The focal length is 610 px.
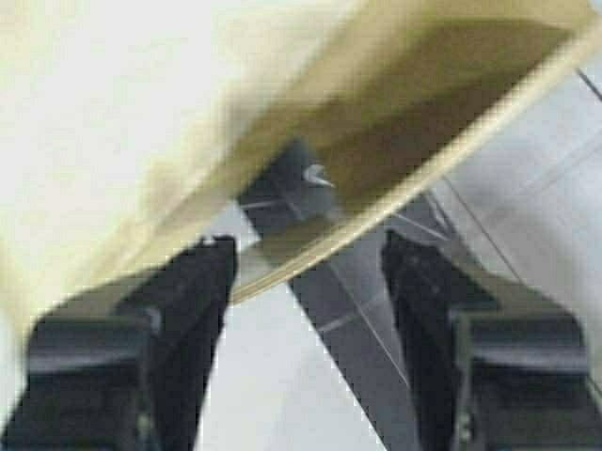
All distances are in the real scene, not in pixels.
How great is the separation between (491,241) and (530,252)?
7.0 cm

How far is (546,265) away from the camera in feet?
3.313

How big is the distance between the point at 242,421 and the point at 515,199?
572 millimetres

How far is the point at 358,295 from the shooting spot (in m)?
1.201

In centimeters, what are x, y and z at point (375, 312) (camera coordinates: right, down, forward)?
(9.5, 20.2, 118.3)

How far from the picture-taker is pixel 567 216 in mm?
988

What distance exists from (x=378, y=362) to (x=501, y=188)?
416mm

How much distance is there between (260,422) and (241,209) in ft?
1.313

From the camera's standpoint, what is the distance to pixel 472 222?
3.522ft

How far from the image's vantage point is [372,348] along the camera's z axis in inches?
46.87

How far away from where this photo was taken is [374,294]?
118.2 centimetres

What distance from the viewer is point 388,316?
45.88 inches

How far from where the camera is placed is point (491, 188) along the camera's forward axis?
1.052 m

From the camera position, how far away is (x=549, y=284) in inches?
39.58

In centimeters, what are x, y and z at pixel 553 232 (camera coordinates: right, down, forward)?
(37.5, 3.9, 100.1)

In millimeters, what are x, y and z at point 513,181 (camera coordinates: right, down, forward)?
(317, -47, 1031)

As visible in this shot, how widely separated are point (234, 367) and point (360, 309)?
367 millimetres

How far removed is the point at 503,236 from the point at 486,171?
11.7 centimetres
